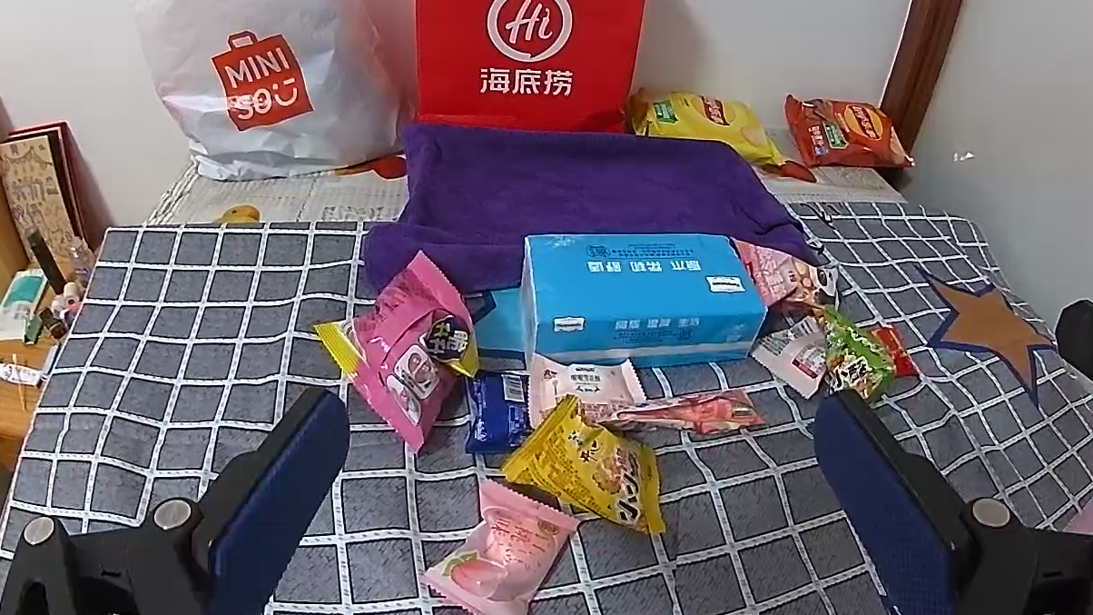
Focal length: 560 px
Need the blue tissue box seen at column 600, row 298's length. Around 15.8 cm.
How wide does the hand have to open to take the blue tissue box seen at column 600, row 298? Around 9.2 cm.
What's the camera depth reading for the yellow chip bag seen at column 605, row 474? Around 26.1 cm.
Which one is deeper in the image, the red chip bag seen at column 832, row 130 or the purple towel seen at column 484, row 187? The red chip bag.
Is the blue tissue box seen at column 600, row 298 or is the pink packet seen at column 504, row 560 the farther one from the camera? The blue tissue box.
